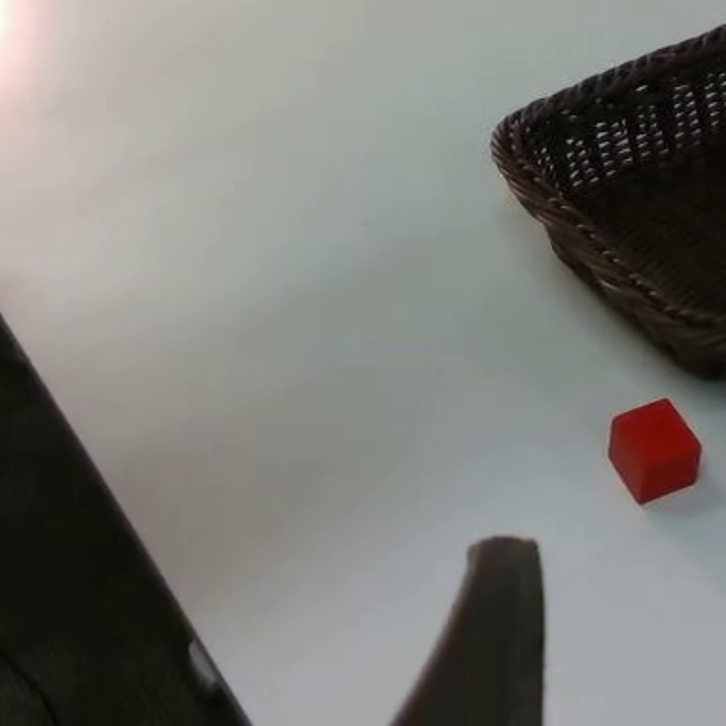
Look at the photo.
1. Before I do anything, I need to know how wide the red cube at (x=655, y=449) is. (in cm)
3.9 centimeters.
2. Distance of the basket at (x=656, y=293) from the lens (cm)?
51.7 centimeters.
